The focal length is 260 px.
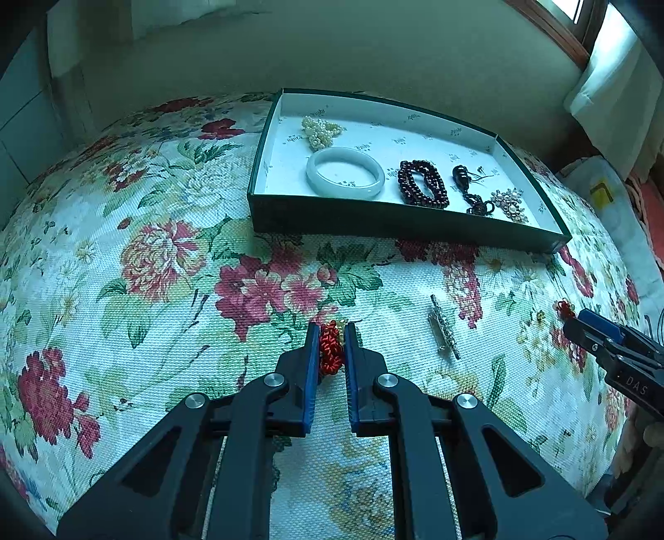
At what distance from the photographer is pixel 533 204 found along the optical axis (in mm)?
252

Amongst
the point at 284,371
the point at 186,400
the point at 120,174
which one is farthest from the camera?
the point at 120,174

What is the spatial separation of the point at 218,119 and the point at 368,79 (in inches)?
12.39

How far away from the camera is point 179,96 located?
1.132 feet

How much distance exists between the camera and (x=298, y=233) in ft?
0.58

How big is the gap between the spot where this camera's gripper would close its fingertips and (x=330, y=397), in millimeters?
34

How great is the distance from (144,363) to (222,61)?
0.51m

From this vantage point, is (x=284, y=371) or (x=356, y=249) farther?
(x=356, y=249)

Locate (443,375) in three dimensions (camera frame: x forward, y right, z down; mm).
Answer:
(136, 69, 66)

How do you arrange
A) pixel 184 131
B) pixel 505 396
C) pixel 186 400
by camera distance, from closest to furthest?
1. pixel 186 400
2. pixel 505 396
3. pixel 184 131

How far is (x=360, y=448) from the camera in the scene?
0.11 metres

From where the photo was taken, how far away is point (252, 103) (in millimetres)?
334

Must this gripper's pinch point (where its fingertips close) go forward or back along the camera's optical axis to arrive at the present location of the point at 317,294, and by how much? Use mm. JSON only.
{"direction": "forward", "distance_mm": 24}

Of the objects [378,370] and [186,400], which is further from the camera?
[378,370]

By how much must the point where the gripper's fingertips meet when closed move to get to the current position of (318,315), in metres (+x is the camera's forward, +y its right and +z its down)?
(0.017, -0.008, -0.007)

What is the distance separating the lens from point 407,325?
0.15m

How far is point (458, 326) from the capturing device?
156mm

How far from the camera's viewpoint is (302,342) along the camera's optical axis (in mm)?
138

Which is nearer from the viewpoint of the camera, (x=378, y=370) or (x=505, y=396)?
(x=378, y=370)

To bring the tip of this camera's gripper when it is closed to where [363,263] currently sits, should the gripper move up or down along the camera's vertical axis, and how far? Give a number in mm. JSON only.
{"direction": "up", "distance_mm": 38}

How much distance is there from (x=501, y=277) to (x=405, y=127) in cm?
23.5

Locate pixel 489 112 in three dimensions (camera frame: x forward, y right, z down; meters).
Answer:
(0.467, 0.401, -0.394)

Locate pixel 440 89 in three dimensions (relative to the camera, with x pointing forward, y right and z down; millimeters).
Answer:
(429, 242, -399)

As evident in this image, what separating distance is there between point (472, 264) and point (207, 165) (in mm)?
252

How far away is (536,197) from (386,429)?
341 millimetres

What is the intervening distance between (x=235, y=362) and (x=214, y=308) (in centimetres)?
3.5

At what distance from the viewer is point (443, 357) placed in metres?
0.14
